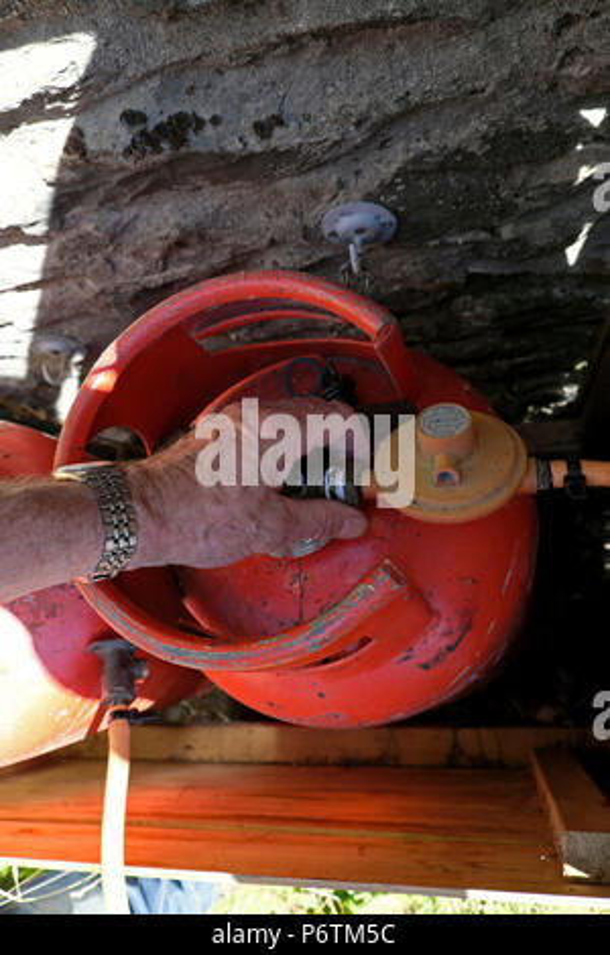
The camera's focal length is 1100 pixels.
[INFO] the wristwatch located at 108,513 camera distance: 637mm
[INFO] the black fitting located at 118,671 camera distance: 807mm
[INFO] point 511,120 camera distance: 759mm
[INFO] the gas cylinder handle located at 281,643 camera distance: 642mm
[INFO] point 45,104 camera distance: 787mm
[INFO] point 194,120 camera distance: 779mm
